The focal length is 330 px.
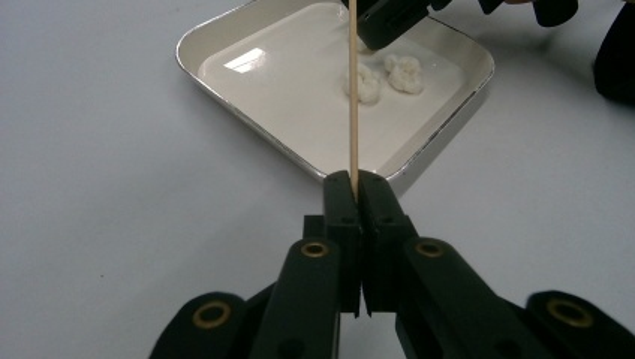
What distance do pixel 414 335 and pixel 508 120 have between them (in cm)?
17.4

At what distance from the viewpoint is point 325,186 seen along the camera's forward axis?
0.315 feet

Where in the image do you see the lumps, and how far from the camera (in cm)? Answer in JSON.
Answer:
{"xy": [405, 74], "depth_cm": 19.6}

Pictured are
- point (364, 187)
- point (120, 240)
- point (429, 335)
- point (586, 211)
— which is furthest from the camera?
point (586, 211)

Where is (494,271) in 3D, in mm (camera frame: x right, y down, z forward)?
(78, 41, 142)

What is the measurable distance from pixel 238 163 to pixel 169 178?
3.3 cm

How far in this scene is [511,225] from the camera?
6.14 inches

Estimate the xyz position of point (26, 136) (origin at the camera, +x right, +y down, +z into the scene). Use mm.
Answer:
(-149, -22, 165)

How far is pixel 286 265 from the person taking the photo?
0.07 metres

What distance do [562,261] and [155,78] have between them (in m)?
0.24

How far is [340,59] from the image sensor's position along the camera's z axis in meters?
0.21

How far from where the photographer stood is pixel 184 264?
13.5 cm

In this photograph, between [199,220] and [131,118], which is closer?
[199,220]

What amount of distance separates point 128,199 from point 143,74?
0.09 meters

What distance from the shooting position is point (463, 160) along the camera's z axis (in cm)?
17.6

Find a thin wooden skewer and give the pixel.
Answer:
(354, 96)

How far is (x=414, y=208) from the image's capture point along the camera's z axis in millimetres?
158

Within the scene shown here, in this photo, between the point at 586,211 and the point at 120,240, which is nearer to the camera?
the point at 120,240

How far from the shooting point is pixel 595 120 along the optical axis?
0.20 metres

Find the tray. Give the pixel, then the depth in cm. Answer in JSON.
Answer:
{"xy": [247, 83], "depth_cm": 19.6}
